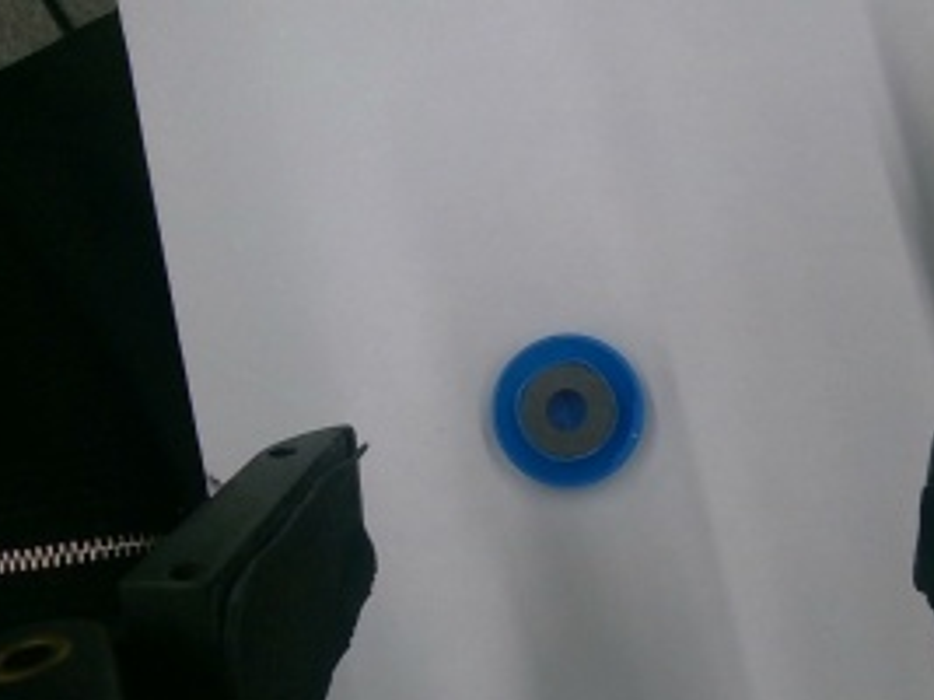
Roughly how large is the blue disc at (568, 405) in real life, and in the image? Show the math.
Real span ~ 2.8 cm
Edge pixels: (568, 337), (568, 484)
Apparent span = 484 - 337 = 147 px
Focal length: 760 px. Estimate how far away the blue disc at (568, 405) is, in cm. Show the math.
Depth = focal length * real span / apparent span = 760 * 2.8 / 147 = 14.5 cm
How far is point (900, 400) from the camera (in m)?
0.152
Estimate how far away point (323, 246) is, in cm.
15.6
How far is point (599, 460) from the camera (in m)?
0.145
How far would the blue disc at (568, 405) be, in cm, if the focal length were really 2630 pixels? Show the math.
Depth = focal length * real span / apparent span = 2630 * 2.8 / 147 = 50.1 cm
